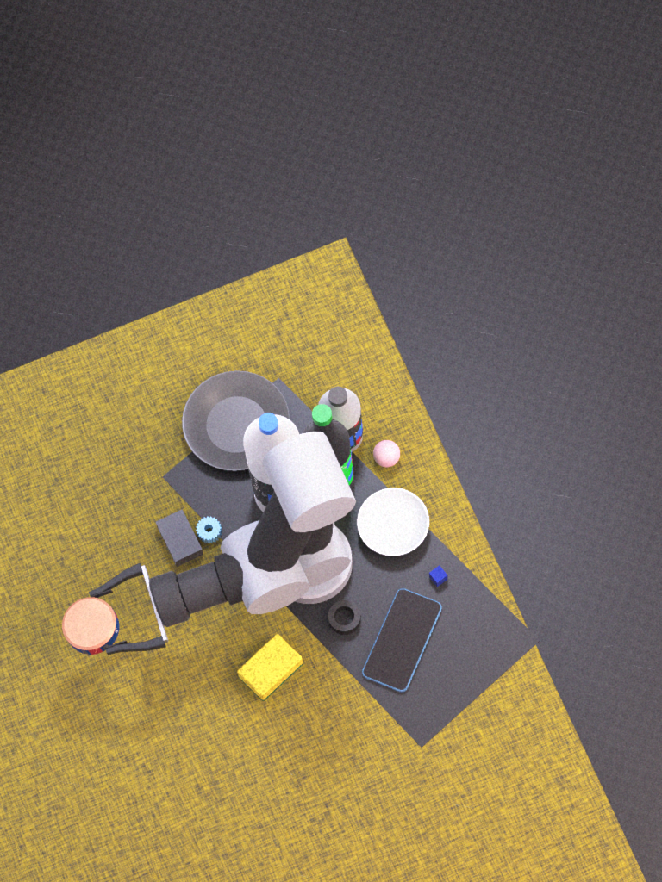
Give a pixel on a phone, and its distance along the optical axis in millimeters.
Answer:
[402, 640], 4194 millimeters

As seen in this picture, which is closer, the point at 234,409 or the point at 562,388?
the point at 234,409

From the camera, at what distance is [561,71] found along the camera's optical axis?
527.9 centimetres

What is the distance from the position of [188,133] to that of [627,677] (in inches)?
55.28

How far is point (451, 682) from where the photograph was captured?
4173 mm

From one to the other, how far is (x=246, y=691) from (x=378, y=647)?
220mm

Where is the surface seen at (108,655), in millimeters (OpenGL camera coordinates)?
(-345, -331, -4085)

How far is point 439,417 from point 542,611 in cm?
43.0

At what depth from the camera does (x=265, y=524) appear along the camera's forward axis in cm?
398.5

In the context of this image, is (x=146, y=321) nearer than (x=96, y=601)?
No

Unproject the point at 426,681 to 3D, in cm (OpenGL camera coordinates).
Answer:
(15.1, -38.1, -417.6)

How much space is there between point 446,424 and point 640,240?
53.7 centimetres

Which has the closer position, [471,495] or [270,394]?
[270,394]

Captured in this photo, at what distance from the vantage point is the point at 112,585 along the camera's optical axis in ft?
13.490

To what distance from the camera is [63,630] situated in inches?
160.94

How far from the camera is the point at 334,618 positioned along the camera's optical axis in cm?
422.1

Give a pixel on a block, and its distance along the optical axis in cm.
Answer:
[438, 575], 421.7 cm

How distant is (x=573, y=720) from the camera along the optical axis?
15.726 ft

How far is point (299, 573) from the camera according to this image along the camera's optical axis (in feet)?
13.321
